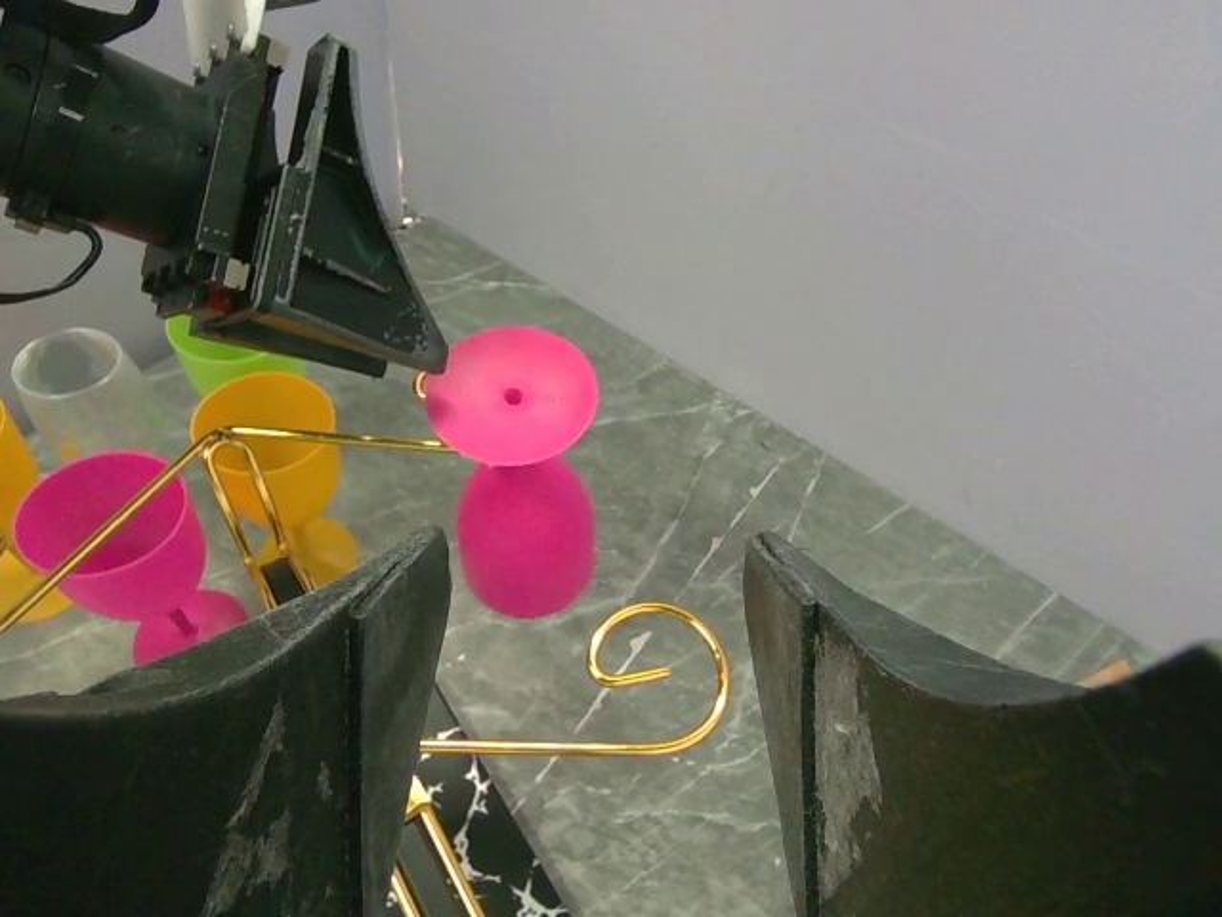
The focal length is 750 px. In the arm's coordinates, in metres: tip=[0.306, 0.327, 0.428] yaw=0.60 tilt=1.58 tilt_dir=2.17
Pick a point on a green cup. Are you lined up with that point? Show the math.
Green cup: pixel (214, 363)
Going straight down, the gripper lands at: (532, 896)
Gap right in the picture: about -0.233 m
Gap up in the picture: about 0.274 m
Picture right, in the arm's axes = (cos(yaw), sin(yaw)) = (cos(0.60), sin(0.60)) = (0.825, 0.565)
Picture up, in the arm's axes = (-sin(yaw), cos(yaw)) = (-0.565, 0.825)
Move = gap right * picture right + gap up * picture up = -0.233 * (0.825, 0.565) + 0.274 * (-0.565, 0.825) = (-0.347, 0.094) m
Goal = tip + move = (0.306, 0.327) + (-0.347, 0.094) = (-0.041, 0.421) m
Length of the move = sqrt((-0.347)^2 + 0.094^2) = 0.360 m
Lined up (within 0.02 m)? 0.360 >= 0.02, so no
